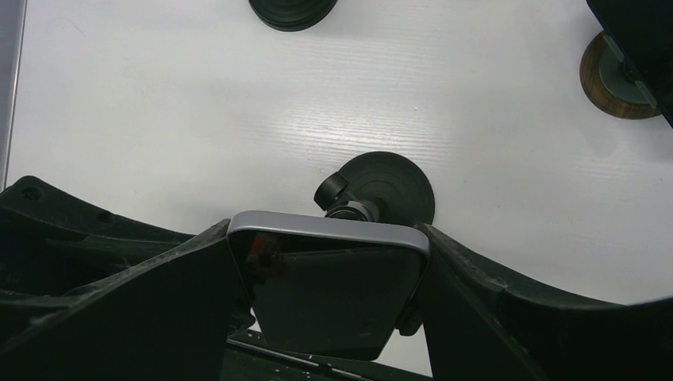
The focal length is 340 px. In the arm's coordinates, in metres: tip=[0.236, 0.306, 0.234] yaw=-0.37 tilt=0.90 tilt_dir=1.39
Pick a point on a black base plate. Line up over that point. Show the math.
Black base plate: pixel (389, 182)
Spot straight below the gripper: (328, 230)
Offset right in the image ≈ 0.011 m
Offset up in the image ≈ 0.027 m
Image right, in the arm's axes = (cos(yaw), sin(yaw)) = (cos(-0.37), sin(-0.37)) = (0.932, -0.362)
Image up, in the arm's axes = (-sin(yaw), cos(yaw)) = (0.362, 0.932)
Move = offset right · image right + offset up · image up = 0.011 · (0.932, -0.362) + 0.027 · (0.362, 0.932) = (0.020, 0.021) m
Target = tip + move = (0.236, 0.306) + (0.020, 0.021) = (0.256, 0.327) m
Length of the move = √(0.020² + 0.021²) = 0.029 m
Lined up before moving (within 0.02 m)? 0.029 ≥ 0.02, so no
